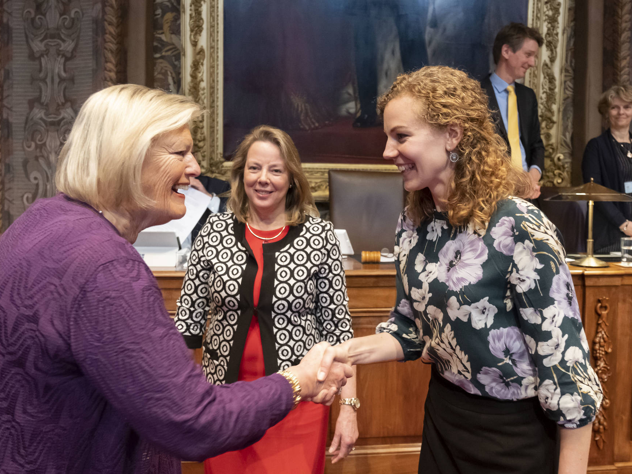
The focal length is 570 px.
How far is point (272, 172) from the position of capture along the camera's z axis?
206cm

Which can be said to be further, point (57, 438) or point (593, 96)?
point (593, 96)

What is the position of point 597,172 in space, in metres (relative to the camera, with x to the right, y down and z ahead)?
(2.03, -0.46, 4.09)

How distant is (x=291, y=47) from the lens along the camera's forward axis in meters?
4.53

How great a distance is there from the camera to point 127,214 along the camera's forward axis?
1.08m

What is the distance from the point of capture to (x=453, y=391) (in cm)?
134

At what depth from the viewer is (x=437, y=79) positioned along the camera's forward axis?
4.31 ft

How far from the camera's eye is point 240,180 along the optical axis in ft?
7.05

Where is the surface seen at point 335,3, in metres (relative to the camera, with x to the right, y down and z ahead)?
(0.15, -1.89, 4.56)

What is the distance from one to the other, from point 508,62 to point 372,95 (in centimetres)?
108

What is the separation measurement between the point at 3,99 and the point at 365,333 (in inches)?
112

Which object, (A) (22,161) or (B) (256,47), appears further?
(B) (256,47)

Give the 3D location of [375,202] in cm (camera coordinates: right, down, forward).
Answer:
(41, -24, 393)

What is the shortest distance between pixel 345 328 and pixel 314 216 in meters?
0.43

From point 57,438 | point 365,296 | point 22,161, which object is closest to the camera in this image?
point 57,438

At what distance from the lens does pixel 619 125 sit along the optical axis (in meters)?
4.04

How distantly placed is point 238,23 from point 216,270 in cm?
310

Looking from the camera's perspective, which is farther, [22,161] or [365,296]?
[22,161]

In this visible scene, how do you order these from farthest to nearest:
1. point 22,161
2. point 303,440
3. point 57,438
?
point 22,161, point 303,440, point 57,438

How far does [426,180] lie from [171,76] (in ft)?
11.6

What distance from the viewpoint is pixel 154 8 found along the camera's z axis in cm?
434

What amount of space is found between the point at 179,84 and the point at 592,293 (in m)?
3.30

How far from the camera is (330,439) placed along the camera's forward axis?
8.64ft
